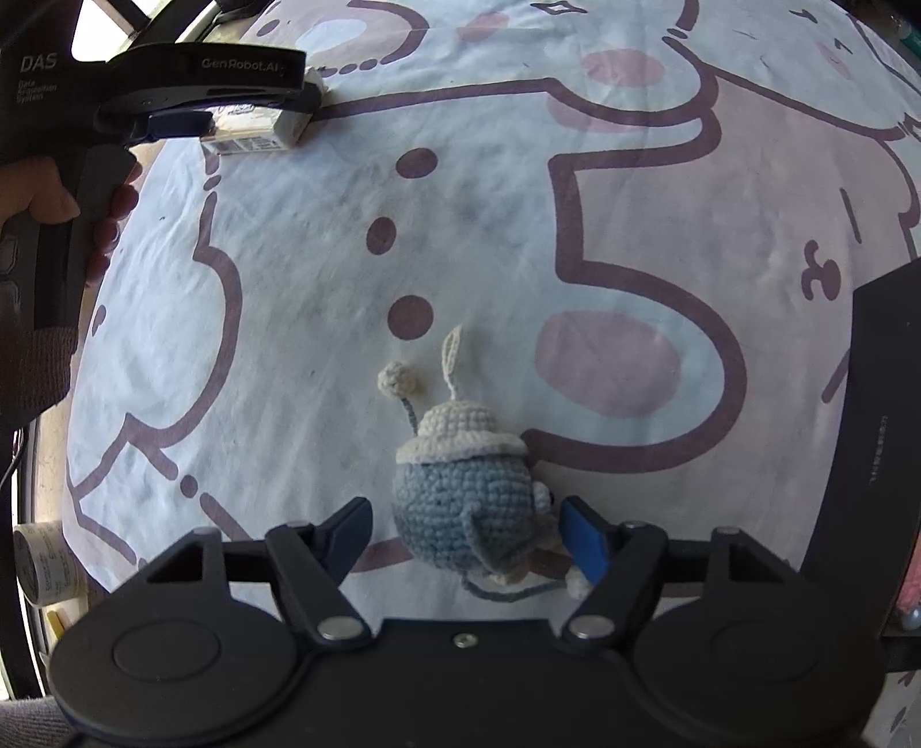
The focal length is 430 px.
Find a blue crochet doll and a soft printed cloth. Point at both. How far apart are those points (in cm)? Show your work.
Blue crochet doll: at (471, 510), depth ≈ 11.6 cm
Soft printed cloth: at (647, 203), depth ≈ 17.6 cm
Offset across the image ≈ 14.9 cm
Depth offset = 17.6 − 11.6 = 6.0 cm
Straight-line distance = √(offset across the image² + depth offset²) = √(14.9² + 6.0²) = 16.1 cm
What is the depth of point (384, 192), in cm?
19.5
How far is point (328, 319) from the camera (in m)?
0.193
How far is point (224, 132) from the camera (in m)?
0.194
